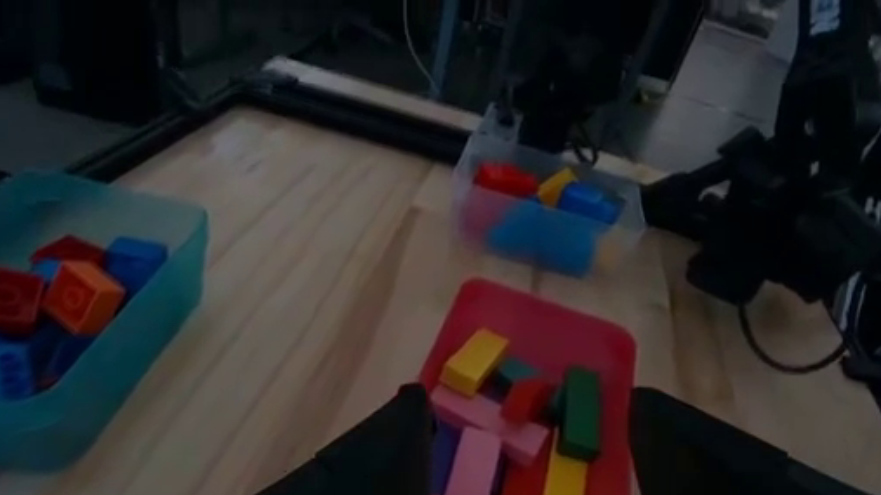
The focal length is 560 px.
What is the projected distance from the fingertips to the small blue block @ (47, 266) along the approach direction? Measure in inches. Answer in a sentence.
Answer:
In the pointing direction, the distance still to close between the jaws and the small blue block @ (47, 266) is 9.5 inches.
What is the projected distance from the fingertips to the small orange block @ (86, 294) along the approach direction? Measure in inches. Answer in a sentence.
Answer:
In the pointing direction, the distance still to close between the jaws and the small orange block @ (86, 294) is 8.5 inches.
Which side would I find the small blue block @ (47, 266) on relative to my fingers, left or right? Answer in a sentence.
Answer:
In this image, the small blue block @ (47, 266) sits on the gripper's left.
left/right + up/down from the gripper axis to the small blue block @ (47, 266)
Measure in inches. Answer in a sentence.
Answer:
The in-plane displacement from the gripper axis to the small blue block @ (47, 266) amounts to 11.3 inches left and 1.3 inches down.
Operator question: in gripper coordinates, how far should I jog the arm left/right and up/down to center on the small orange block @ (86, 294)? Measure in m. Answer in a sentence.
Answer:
The in-plane displacement from the gripper axis to the small orange block @ (86, 294) amounts to 0.246 meters left and 0.044 meters down.
